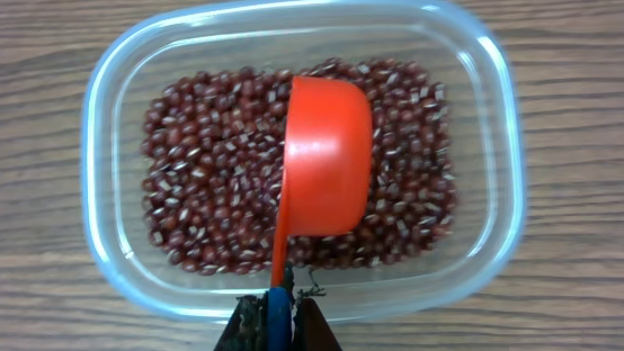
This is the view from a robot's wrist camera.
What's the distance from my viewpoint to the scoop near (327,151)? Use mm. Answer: The camera is 108 mm from the scoop near (327,151).
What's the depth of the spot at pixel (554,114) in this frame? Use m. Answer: About 0.212 m from the camera.
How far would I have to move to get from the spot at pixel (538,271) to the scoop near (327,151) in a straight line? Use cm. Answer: I get 16.2 cm.
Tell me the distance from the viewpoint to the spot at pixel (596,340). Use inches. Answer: 7.8 in from the camera.
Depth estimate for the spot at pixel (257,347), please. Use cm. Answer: Its depth is about 6.5 cm.
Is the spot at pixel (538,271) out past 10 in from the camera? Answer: no
